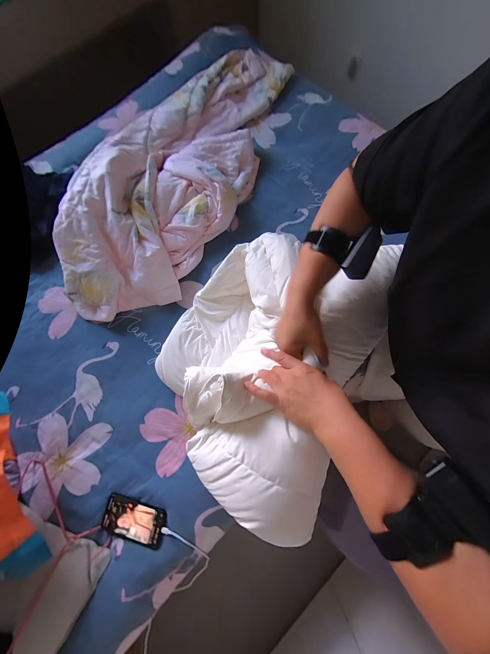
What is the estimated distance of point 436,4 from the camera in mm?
285

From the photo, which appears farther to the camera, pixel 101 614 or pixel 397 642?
pixel 397 642

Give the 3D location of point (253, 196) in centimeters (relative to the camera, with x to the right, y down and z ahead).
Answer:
(3.2, -48.2, 80.9)

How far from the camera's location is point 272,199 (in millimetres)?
817

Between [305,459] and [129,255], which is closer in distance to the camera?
[305,459]

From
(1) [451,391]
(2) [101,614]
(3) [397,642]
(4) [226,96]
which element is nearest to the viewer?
(1) [451,391]

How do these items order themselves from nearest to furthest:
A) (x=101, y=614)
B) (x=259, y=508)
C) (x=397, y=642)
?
(x=259, y=508), (x=101, y=614), (x=397, y=642)

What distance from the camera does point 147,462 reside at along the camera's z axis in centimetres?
61.8

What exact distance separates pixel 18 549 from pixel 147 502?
245 mm

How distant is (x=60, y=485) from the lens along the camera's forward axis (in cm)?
60.7

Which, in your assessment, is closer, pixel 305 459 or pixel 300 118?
pixel 305 459

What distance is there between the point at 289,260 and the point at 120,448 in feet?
2.253

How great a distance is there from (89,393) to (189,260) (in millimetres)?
521

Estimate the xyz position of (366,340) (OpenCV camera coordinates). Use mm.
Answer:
(216, 25, 389)

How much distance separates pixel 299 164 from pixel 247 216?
30.6 cm

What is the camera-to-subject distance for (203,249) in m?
0.747

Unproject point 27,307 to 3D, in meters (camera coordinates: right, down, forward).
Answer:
(-0.736, -0.067, 0.742)

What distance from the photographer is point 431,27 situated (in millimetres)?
321

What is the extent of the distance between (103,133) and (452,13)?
114.0 cm

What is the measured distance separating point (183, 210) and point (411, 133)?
2.126 ft

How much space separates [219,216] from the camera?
727 mm

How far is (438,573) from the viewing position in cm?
18.4

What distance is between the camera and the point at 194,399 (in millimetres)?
367
